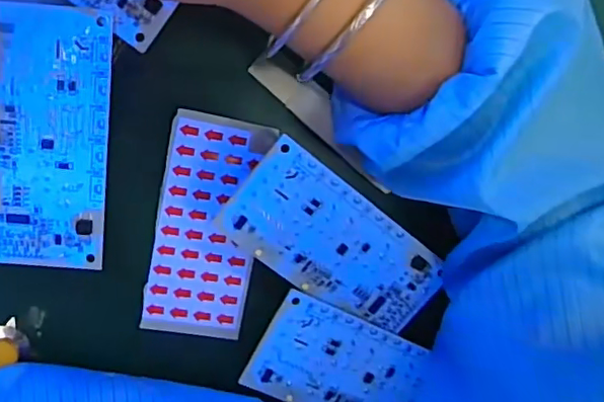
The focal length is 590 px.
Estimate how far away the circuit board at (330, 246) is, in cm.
29.0
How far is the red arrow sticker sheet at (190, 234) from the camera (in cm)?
29.5
